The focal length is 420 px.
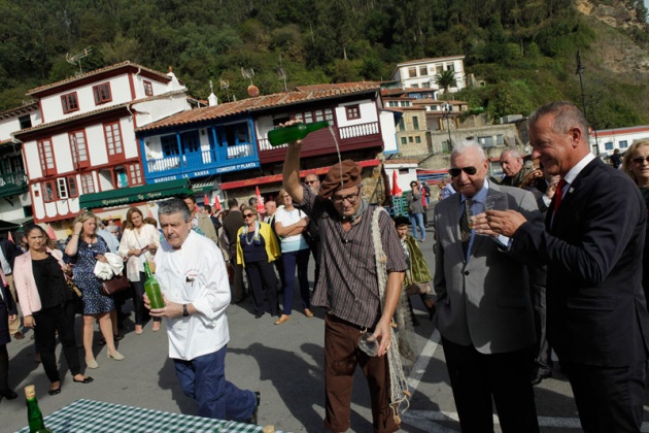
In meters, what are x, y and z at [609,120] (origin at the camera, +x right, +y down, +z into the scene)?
(41.33, -13.97, 61.56)

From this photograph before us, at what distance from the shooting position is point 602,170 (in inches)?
70.5

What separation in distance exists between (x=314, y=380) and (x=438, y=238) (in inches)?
93.5

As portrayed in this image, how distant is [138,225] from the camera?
6742 millimetres

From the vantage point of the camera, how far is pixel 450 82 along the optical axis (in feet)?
208

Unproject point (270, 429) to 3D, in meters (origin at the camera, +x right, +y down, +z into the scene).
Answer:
(-0.22, 0.86, 1.71)

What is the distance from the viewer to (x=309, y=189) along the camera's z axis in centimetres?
312

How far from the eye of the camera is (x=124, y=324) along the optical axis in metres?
7.37

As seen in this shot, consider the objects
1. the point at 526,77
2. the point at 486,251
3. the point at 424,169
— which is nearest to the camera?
the point at 486,251

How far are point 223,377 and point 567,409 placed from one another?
2604 mm

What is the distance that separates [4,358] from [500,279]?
528 centimetres

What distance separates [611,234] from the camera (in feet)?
5.53

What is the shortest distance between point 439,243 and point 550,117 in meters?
1.01

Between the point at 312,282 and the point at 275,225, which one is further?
the point at 312,282

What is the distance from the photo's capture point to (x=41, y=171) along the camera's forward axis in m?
29.9

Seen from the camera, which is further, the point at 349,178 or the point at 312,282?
the point at 312,282

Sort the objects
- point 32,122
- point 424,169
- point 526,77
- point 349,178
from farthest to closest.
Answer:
1. point 526,77
2. point 424,169
3. point 32,122
4. point 349,178

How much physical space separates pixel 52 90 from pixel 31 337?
27930 mm

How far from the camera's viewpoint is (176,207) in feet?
10.1

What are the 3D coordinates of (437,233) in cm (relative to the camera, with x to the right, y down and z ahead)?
(70, 11, 265)

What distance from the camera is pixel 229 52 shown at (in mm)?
60375

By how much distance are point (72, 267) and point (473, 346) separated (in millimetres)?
5175

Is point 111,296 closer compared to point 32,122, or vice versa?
point 111,296
